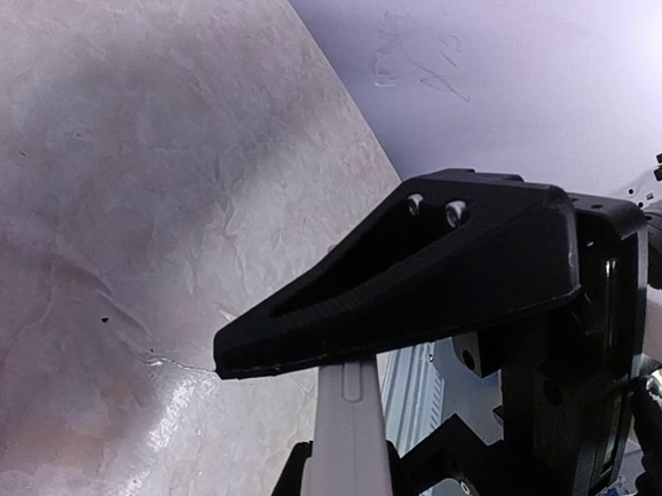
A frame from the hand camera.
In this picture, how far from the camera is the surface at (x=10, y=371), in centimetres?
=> Approximately 12.2 cm
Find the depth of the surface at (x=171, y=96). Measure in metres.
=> Approximately 0.256 m
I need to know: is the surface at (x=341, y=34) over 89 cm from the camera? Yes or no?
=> No
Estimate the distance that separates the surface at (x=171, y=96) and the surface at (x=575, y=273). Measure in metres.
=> Approximately 0.270 m
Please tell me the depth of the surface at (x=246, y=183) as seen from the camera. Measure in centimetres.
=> Approximately 29.8 cm
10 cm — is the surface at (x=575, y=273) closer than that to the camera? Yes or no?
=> Yes
